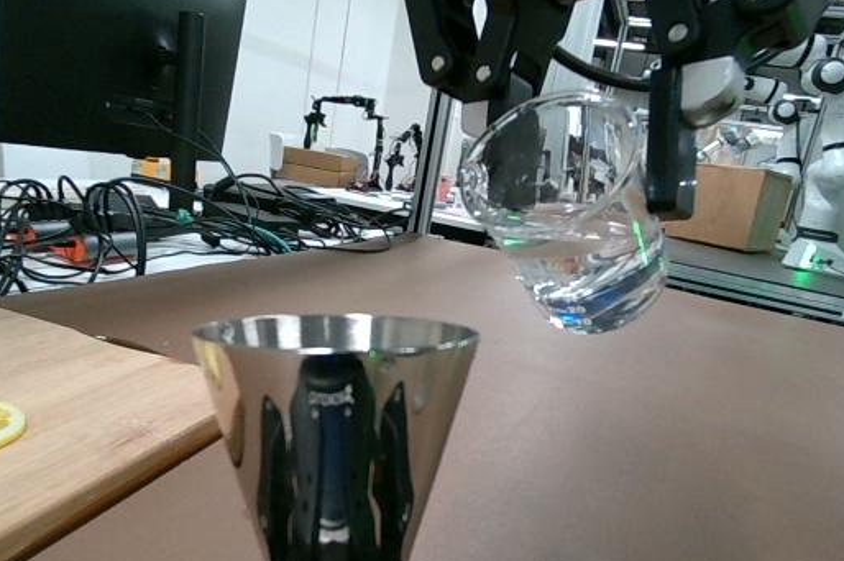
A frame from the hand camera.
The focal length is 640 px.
**Question:** The cup, length end to end in centimetres?
**Answer:** 9.9

**Question:** The cup: how wide in centimetres?
**Answer:** 5.9

**Question:** i need the depth for the cup
Use centimetres.
**Answer:** 23.7

